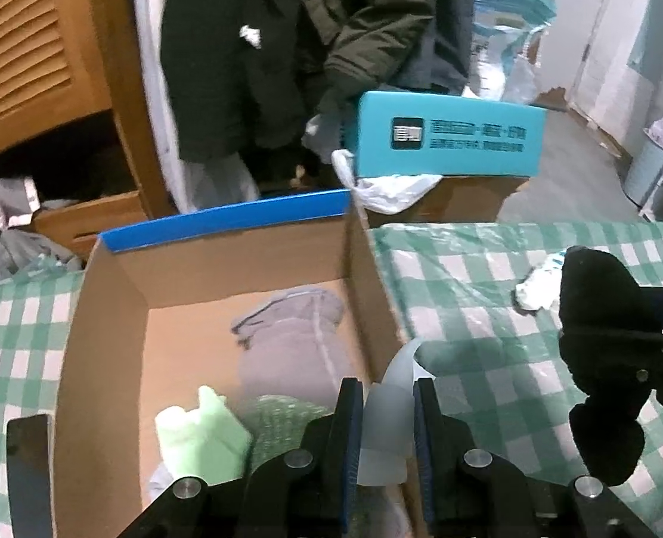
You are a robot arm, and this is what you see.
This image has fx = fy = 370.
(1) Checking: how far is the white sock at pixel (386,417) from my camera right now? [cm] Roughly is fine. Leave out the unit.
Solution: 11
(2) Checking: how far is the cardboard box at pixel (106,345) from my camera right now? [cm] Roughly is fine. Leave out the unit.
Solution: 25
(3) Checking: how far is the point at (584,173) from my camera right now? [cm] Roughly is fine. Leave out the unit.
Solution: 119
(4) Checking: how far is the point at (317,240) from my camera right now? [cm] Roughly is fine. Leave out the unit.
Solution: 31
